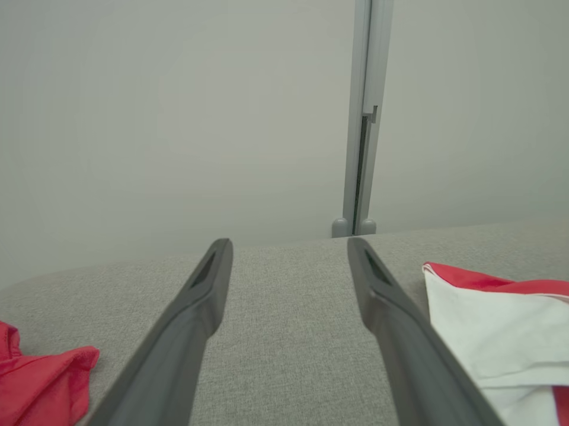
**Work out how far pixel [60, 179] is from the camera's viewpoint.**
Approx. 63.5 cm

**What's the camera depth reading for pixel [428, 212]?**
Approx. 73.2 cm

**camera to the white sleeve at [521, 336] distance pls**
Approx. 17.7 cm

**Depth reading at pixel [287, 42]?**
Approx. 55.9 cm

